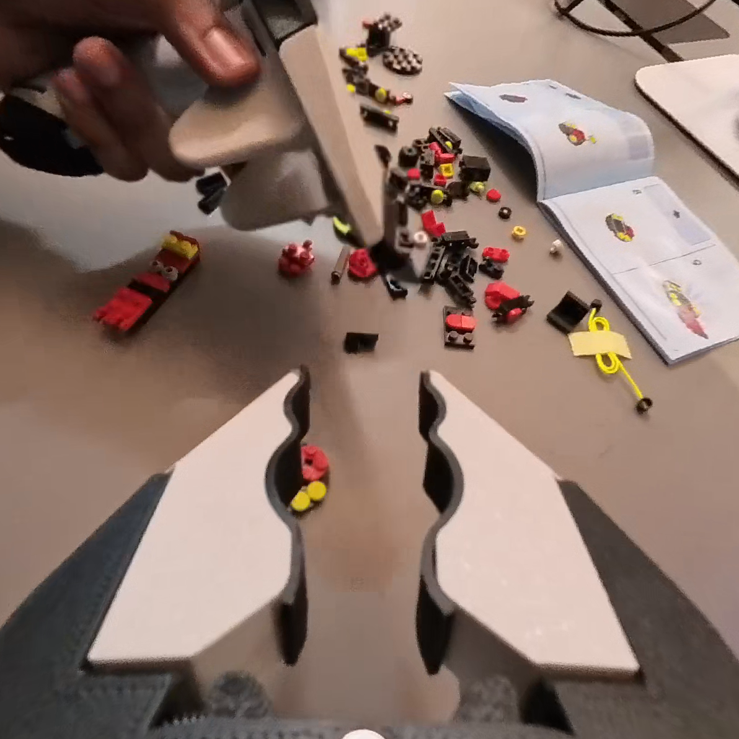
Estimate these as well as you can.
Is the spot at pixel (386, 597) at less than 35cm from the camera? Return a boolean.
true
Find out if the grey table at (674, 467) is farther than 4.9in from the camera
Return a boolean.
true
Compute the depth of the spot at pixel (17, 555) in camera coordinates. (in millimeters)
About 177mm from the camera.
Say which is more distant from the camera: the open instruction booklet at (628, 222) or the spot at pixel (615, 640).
The open instruction booklet at (628, 222) is the more distant one.
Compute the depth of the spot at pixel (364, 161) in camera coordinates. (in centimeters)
The spot at pixel (364, 161) sits about 16.3cm away.
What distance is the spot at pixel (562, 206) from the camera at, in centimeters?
I'd estimate 33.7cm.
